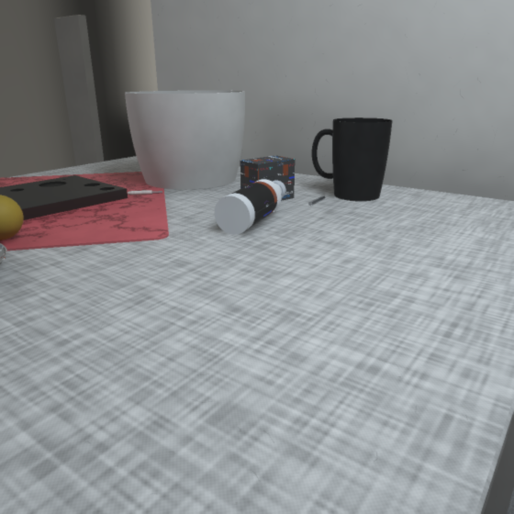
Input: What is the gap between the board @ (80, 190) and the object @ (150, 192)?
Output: Approximately 11 millimeters
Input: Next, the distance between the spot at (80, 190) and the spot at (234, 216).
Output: Approximately 320 millimeters
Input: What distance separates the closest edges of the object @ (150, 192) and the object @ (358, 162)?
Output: Approximately 271 millimeters
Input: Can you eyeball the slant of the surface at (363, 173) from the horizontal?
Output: Approximately 85 deg
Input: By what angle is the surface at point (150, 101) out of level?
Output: Approximately 89 deg
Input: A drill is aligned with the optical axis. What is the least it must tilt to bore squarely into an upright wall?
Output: Approximately 21 deg
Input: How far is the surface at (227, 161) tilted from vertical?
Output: Approximately 11 deg
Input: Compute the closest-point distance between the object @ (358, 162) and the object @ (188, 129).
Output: Approximately 141 millimeters
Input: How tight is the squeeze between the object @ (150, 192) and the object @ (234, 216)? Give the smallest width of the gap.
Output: Approximately 187 millimeters
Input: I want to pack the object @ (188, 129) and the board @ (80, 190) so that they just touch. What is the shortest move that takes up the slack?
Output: Approximately 76 millimeters
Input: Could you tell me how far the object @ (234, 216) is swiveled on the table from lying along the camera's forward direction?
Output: Approximately 24 deg
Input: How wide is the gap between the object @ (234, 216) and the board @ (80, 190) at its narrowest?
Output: Approximately 222 millimeters
